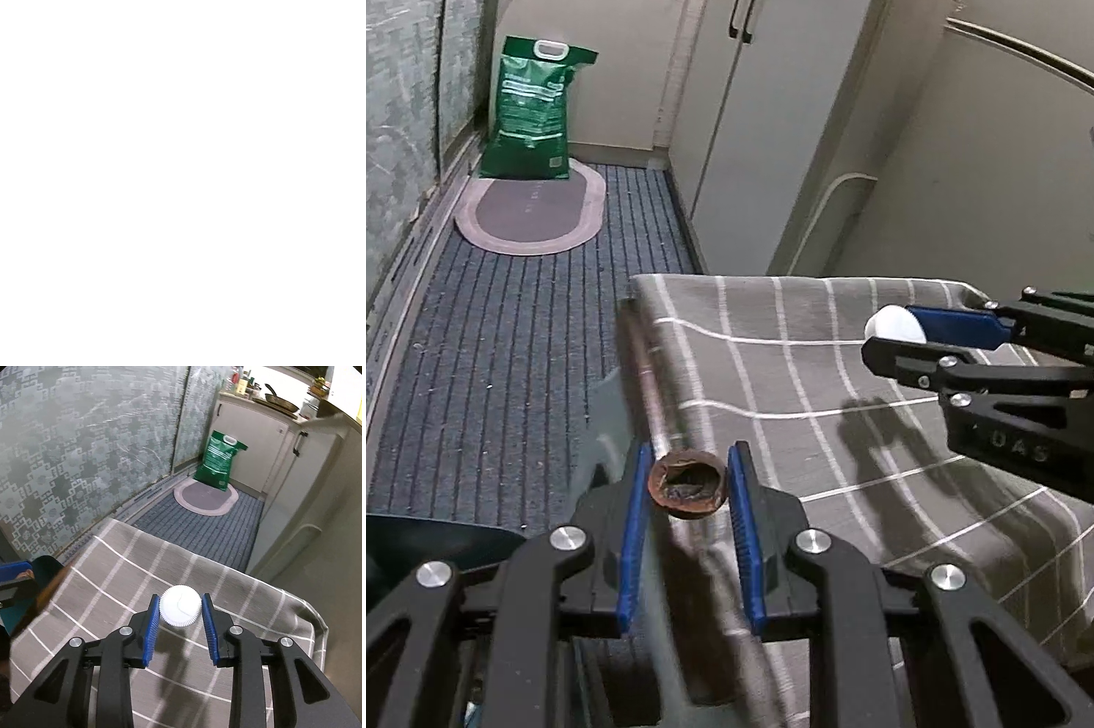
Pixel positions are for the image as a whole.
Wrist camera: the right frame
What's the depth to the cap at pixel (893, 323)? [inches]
7.9 inches
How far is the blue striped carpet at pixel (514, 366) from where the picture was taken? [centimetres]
70.3 centimetres
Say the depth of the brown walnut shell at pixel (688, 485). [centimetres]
11.6 centimetres
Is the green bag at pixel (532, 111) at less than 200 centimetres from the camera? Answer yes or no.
yes
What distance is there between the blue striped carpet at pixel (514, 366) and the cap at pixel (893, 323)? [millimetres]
668 millimetres
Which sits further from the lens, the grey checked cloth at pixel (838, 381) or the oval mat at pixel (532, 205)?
the oval mat
